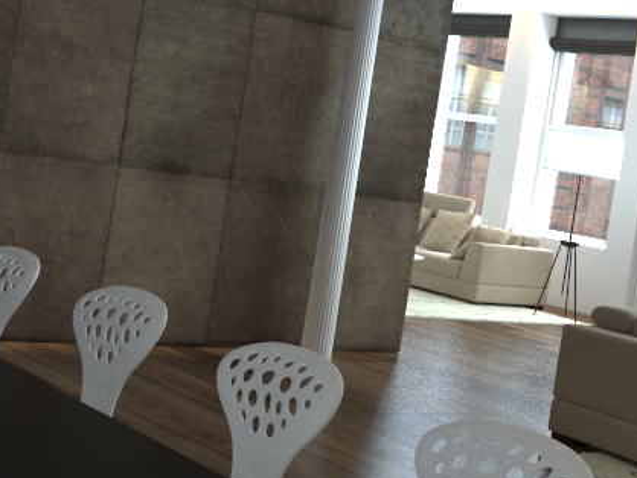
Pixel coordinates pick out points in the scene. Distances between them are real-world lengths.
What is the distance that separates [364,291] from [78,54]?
2545mm

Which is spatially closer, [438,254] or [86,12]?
[86,12]

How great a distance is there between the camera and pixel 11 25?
694 cm

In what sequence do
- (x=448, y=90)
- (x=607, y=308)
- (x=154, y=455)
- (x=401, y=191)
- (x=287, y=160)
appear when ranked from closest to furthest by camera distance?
(x=154, y=455)
(x=607, y=308)
(x=287, y=160)
(x=401, y=191)
(x=448, y=90)

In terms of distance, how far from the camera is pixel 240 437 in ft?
10.1

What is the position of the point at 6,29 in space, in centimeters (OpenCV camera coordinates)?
(-161, -108, 693)

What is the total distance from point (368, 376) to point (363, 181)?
1.35 metres

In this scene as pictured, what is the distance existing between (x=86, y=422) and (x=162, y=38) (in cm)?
523

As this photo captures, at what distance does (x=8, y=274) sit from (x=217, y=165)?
12.6 feet

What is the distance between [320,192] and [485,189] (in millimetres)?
6469

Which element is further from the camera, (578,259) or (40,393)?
(578,259)

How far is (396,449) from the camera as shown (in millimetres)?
6048

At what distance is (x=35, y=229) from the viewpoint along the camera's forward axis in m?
7.21

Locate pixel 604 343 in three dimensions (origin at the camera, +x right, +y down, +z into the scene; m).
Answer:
(1.38, 0.50, 6.56)

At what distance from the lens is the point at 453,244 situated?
13379mm

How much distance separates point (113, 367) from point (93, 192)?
3.95 metres

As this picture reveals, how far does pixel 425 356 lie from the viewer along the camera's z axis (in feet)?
29.4

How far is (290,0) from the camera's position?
7982 mm

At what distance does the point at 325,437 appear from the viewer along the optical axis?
6073 millimetres

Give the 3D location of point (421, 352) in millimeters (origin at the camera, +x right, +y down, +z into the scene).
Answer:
(691, 759, 9131)

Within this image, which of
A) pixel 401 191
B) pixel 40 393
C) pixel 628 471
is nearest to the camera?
pixel 40 393

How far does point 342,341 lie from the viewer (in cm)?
863

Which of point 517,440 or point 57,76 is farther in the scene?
point 57,76
